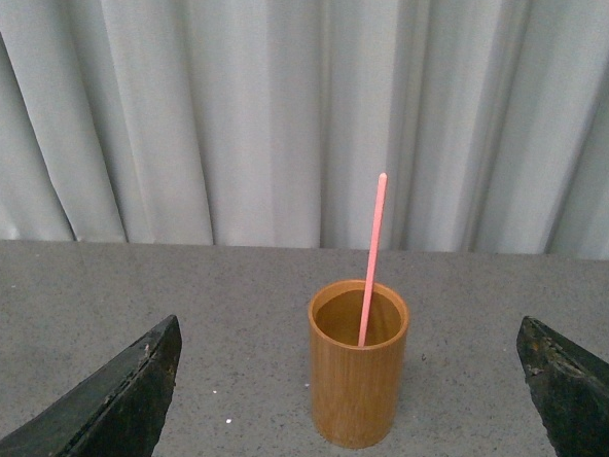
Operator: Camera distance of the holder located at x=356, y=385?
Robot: roughly 12.4 in
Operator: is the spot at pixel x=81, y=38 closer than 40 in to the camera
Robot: yes
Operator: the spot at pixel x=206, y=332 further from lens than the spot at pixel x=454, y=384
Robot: yes
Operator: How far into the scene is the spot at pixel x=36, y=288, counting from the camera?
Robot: roughly 22.2 in
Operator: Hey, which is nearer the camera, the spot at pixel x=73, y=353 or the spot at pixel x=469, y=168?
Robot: the spot at pixel x=73, y=353
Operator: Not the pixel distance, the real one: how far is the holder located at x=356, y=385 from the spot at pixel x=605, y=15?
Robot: roughly 19.9 in
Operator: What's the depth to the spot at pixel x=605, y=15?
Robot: roughly 18.6 in
